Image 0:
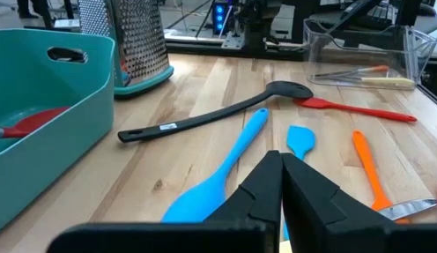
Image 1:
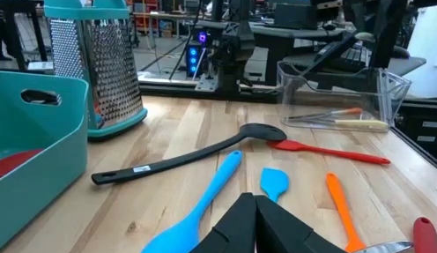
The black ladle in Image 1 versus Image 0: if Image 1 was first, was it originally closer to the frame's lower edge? yes
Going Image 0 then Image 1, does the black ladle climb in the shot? no
